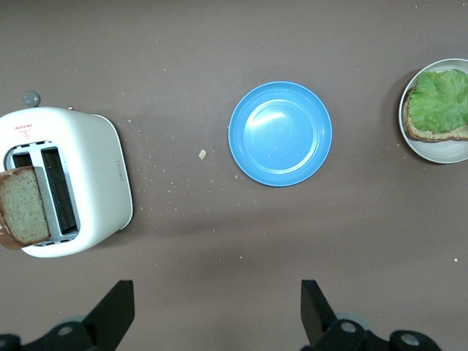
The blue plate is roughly 0.20 meters across.
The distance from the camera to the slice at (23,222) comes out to 0.37 meters.
